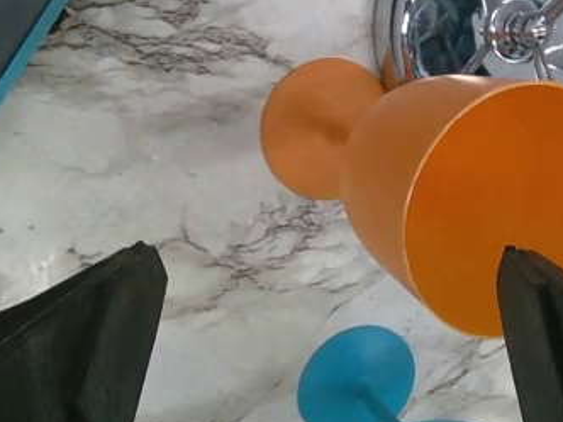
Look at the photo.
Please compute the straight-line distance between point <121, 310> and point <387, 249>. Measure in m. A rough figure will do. About 0.10 m.
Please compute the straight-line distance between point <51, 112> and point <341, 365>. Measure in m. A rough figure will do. About 0.21 m.
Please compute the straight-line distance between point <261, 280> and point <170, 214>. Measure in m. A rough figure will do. About 0.06 m.
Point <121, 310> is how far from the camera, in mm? About 128 mm.
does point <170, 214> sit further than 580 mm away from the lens No.
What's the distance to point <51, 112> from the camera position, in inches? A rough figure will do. About 12 in.
